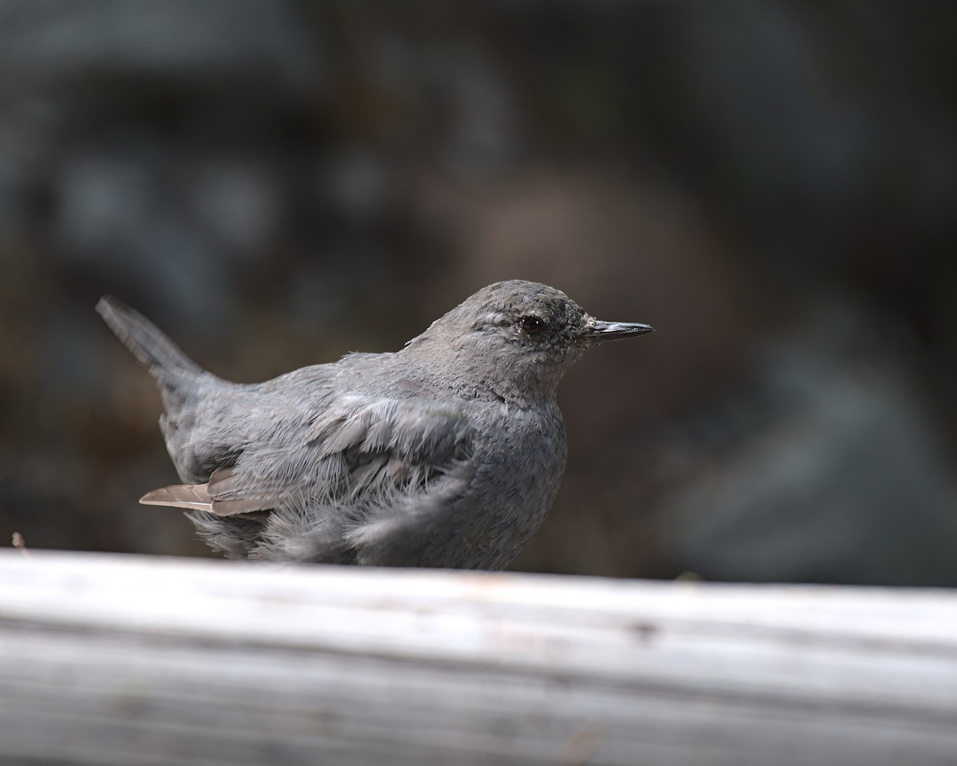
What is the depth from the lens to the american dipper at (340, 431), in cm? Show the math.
Edge pixels: (130, 351), (654, 330)
Actual span across the view ≈ 14.9 cm
Apparent span = sqrt((654 - 130)^2 + (351 - 330)^2) = 524 px
Focal length ≈ 16700 px
Distance from the camera = focal length * actual span / apparent span = 16700 * 14.9 / 524 = 474.9 cm
